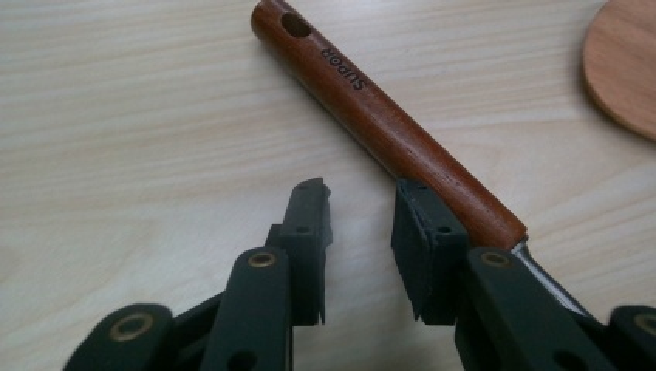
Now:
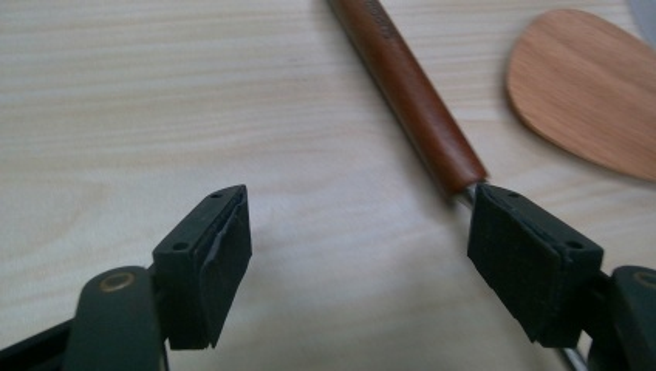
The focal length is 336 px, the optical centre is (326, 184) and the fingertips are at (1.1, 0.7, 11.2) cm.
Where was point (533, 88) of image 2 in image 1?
[616, 79]
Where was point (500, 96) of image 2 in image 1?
[578, 91]
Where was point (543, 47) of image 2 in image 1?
[619, 34]
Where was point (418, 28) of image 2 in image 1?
[473, 27]
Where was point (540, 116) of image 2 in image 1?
[631, 109]
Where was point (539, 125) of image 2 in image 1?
[633, 120]
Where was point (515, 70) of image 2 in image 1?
[593, 61]
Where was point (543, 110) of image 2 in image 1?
[633, 102]
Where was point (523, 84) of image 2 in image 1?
[604, 75]
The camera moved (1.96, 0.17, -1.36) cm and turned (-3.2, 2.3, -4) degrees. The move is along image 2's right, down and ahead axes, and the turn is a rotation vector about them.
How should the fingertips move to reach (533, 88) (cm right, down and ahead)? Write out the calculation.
Same point in image 1: (616, 79)
Lens distortion: small
Corrected for the turn = (616, 79) rotated by (3.2, -2.3, 4) degrees = (605, 82)
Parallax in x = 605 − 533 = 72 px
Pixels from centre = 605 − 326 = 279 px
Depth = (focal length × move right − pixels from centre × move ahead) ÷ parallax = (336 × 1.96 − 279 × (-1.36)) ÷ 72 = (658.56 − (-379.44)) ÷ 72 = 1038 ÷ 72 = 14.4 cm
Right of the camera = (x − centre x) × depth ÷ focal length = (533 − 326) × 14.4 ÷ 336 = 8.9 cm
Down from the camera = (y − centre y) × depth ÷ focal length = (88 − 184) × 14.4 ÷ 336 = -4.1 cm
From the fingertips = (right, down, depth) − fingertips = (8.9, -4.1, 14.4) − (1.1, 0.7, 11.2) = (7.8, -4.8, 3.2) cm
If I closed now, would that point be between the fingertips? no
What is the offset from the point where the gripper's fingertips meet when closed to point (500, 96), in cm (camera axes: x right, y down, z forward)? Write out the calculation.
Same point in image 1: (578, 91)
Lens distortion: small
Corrected for the turn = (578, 91) rotated by (3.2, -2.3, 4) degrees = (568, 91)
Parallax in x = 568 − 500 = 68 px
Pixels from centre = 568 − 326 = 242 px
Depth = (focal length × move right − pixels from centre × move ahead) ÷ parallax = (336 × 1.96 − 242 × (-1.36)) ÷ 68 = (658.56 − (-329.12)) ÷ 68 = 987.68 ÷ 68 = 14.5 cm
Right of the camera = (x − centre x) × depth ÷ focal length = (500 − 326) × 14.5 ÷ 336 = 7.5 cm
Down from the camera = (y − centre y) × depth ÷ focal length = (96 − 184) × 14.5 ÷ 336 = -3.8 cm
From the fingertips = (right, down, depth) − fingertips = (7.5, -3.8, 14.5) − (1.1, 0.7, 11.2) = (6.4, -4.5, 3.3) cm
If I closed now, would that point be between the fingertips? no
